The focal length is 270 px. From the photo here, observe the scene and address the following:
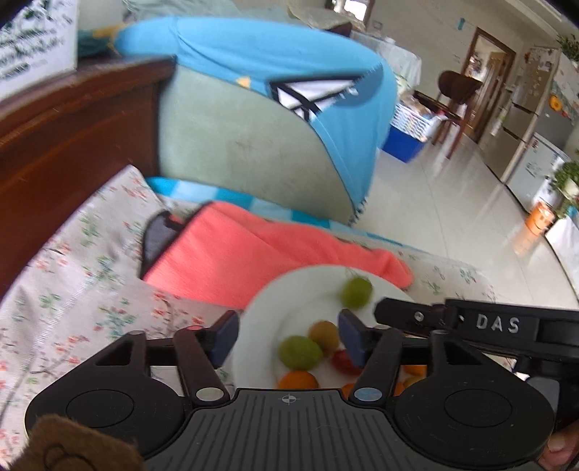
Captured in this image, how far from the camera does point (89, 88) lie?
0.166 m

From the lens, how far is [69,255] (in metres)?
0.200

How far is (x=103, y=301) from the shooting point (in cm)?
20.7

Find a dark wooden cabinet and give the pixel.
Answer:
(54, 145)

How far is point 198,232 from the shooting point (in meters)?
0.248

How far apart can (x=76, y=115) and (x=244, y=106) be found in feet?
0.666

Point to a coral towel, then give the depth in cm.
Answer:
(253, 261), 25.4 cm

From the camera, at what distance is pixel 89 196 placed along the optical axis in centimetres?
24.7

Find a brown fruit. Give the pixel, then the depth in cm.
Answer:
(324, 333), 20.9 cm

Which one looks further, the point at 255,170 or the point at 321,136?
the point at 255,170

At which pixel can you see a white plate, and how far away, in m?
(275, 300), 0.235 m

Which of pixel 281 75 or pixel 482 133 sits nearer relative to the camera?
pixel 281 75

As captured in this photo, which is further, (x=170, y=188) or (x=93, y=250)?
(x=170, y=188)

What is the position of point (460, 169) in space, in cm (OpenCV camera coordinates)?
(149.5, -71.9, 195.6)

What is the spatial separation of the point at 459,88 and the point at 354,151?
2.338 m

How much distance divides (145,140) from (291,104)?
0.684ft

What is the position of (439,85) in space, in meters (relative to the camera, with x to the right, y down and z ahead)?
(1.524, -1.685, 2.061)

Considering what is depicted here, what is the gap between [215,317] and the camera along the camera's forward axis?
22.7 cm

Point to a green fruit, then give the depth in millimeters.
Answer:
(300, 351), 194 millimeters

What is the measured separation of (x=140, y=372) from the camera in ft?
0.209

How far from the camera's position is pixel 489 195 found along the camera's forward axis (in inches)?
69.03

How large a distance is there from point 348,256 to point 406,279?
7.8cm

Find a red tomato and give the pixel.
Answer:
(342, 358)
